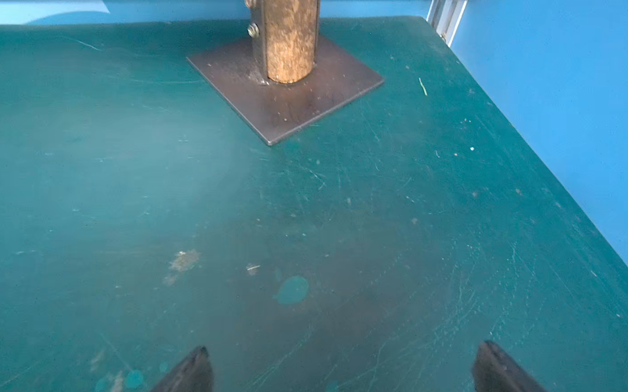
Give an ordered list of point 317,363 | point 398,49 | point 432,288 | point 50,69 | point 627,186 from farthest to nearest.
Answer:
point 398,49
point 50,69
point 627,186
point 432,288
point 317,363

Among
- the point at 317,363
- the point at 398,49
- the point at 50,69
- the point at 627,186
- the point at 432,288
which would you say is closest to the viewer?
the point at 317,363

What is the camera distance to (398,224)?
22.7 centimetres

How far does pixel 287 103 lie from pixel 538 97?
27.4 cm

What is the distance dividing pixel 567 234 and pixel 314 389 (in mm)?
224

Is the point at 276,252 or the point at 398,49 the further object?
the point at 398,49

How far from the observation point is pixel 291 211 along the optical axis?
0.23 meters

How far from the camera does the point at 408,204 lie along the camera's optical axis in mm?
238

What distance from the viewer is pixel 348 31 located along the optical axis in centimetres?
38.9

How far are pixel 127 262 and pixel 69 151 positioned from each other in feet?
0.37

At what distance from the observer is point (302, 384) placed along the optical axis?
165 millimetres

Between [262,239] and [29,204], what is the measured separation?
0.16 meters

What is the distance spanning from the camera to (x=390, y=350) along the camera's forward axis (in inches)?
6.94

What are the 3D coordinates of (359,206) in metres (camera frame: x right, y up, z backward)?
(0.036, -0.007, -0.234)

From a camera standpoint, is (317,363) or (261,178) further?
(261,178)

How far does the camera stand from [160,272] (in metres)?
0.20

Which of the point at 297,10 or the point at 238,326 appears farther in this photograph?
the point at 297,10

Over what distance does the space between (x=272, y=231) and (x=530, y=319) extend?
7.18 inches

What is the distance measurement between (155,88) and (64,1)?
0.492 feet

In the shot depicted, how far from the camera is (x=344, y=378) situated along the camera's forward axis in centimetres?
16.7

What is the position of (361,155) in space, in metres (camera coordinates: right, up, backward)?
(0.043, 0.034, -0.266)

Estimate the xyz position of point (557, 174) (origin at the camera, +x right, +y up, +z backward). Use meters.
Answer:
(0.257, 0.021, -0.300)

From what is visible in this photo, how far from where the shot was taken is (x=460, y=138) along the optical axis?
287 mm
